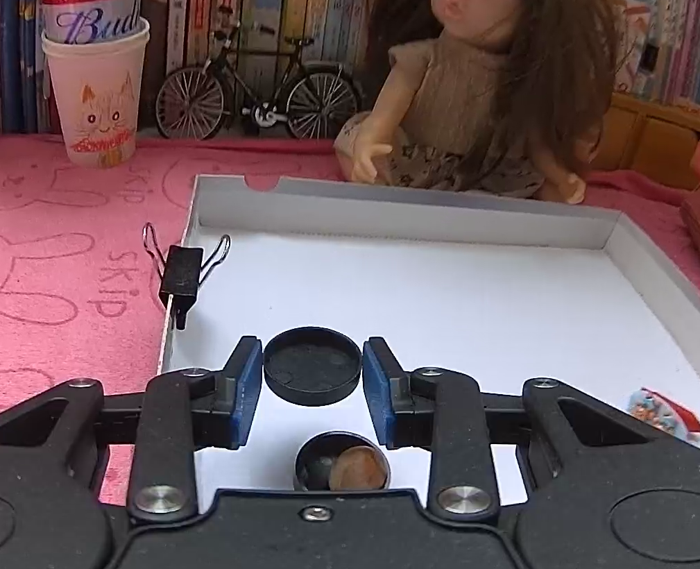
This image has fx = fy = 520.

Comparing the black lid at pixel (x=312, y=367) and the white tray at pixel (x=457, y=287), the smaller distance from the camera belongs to the black lid.
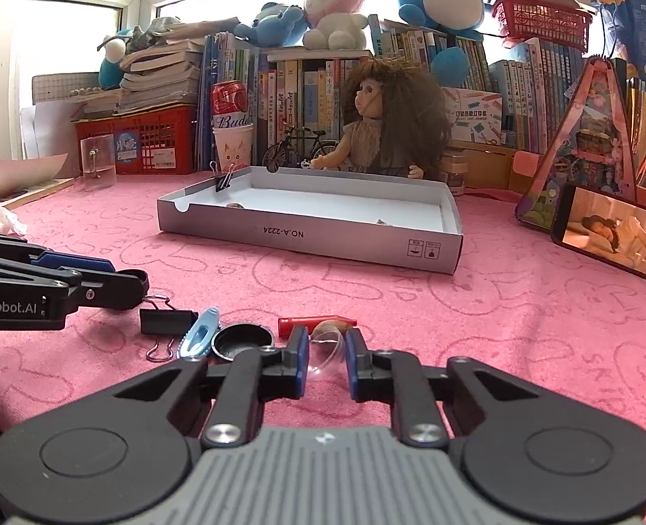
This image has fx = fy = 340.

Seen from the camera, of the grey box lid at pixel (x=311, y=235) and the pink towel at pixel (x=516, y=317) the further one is the grey box lid.
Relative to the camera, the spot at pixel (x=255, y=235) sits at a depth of 12.4 inches.
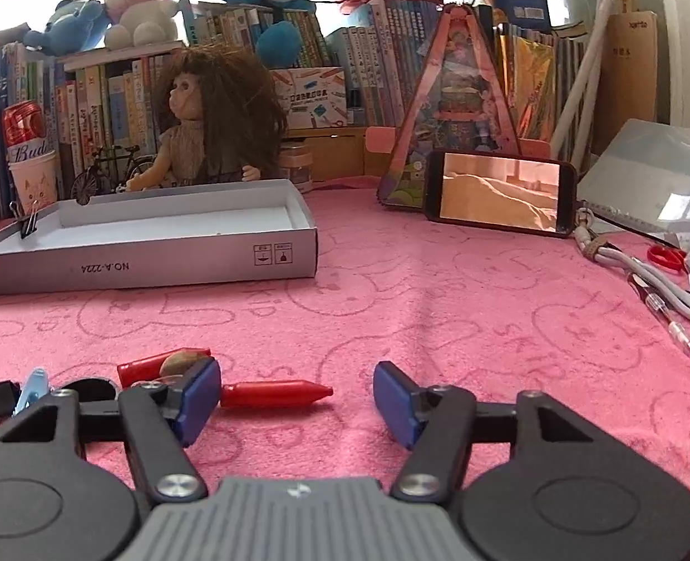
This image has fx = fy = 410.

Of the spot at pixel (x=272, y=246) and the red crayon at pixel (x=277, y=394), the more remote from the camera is the spot at pixel (x=272, y=246).
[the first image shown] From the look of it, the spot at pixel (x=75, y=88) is 11.4 inches from the camera.
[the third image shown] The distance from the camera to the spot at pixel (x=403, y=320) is 9.4 inches.
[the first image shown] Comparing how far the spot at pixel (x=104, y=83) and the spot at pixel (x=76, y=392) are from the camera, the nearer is the spot at pixel (x=76, y=392).
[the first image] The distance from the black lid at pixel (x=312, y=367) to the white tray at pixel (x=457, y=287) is 5.9 inches.
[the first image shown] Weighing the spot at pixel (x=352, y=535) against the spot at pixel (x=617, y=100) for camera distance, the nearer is the spot at pixel (x=352, y=535).
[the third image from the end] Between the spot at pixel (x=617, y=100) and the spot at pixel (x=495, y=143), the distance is 8.1 inches.
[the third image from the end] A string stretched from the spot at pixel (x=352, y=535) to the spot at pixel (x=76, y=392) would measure 2.4 inches.
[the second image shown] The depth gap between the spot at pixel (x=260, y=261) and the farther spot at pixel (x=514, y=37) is 8.6 inches.
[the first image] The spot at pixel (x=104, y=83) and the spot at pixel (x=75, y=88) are 0.8 inches apart.
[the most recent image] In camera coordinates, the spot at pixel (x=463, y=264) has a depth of 12.8 inches.
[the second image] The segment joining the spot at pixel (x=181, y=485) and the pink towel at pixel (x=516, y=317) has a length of 9.4 inches.
